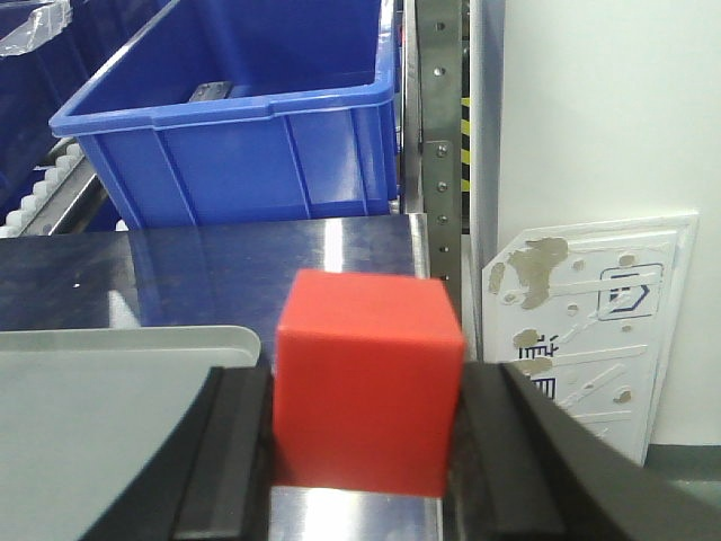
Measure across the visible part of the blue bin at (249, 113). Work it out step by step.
Real size ≈ 34.2 cm
Edges: (55, 115), (392, 112)
Size in the image = sqrt((392 - 55)^2 + (115 - 112)^2) = 337 px
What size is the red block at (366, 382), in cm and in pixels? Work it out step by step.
Real size ≈ 4.2 cm
Edges: (358, 489), (376, 275)
Size in the image = sqrt((376 - 358)^2 + (489 - 275)^2) = 215 px
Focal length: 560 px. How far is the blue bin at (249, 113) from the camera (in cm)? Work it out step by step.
Distance from the camera = focal length * real size / size in the image = 560 * 34.2 / 337 = 56.8 cm
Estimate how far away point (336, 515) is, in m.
0.320
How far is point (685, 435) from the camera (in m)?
1.043
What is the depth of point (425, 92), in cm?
66.7
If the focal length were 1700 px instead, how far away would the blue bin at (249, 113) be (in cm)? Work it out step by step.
Distance from the camera = focal length * real size / size in the image = 1700 * 34.2 / 337 = 172.5 cm
